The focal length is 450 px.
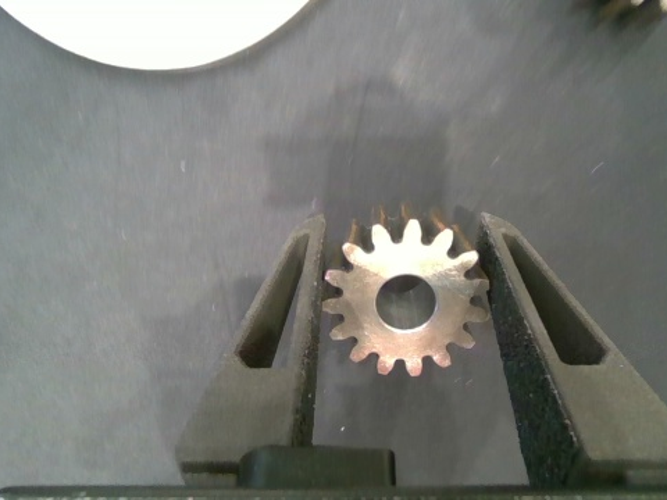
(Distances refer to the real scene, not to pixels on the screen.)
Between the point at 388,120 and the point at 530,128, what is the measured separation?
0.05m

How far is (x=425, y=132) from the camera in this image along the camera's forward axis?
147mm

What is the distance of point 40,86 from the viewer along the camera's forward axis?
6.14 inches

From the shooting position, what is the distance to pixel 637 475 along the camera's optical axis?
0.196 feet

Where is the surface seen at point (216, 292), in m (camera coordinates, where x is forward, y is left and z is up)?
(0.167, 0.042, -0.015)

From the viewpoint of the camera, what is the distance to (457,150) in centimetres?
14.7

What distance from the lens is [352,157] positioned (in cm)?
15.1

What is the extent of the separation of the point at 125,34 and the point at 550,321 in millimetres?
144

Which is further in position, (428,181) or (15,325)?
(15,325)

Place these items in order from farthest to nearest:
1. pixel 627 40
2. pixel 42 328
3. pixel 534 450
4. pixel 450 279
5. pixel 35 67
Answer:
pixel 42 328 > pixel 35 67 > pixel 627 40 > pixel 450 279 > pixel 534 450

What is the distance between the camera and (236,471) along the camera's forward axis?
0.06 m

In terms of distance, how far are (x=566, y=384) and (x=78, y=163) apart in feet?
0.54

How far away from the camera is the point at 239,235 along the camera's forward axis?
6.33 inches

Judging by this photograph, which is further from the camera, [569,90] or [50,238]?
[50,238]

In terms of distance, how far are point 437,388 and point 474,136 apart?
0.09 metres

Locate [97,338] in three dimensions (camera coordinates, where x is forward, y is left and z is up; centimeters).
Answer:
(17.5, 8.9, -3.3)

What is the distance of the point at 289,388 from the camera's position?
2.83 inches

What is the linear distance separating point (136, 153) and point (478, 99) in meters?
0.12

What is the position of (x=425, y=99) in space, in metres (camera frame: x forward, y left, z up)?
(0.144, -0.030, 0.049)

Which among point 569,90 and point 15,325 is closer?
point 569,90

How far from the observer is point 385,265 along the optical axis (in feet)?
0.35

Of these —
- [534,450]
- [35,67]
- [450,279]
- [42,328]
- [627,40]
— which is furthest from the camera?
[42,328]

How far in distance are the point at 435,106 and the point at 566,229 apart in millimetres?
61
